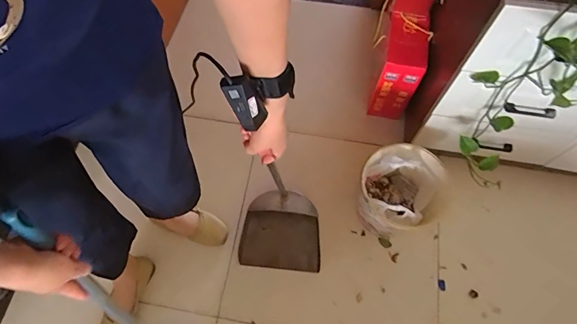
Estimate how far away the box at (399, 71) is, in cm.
118.8
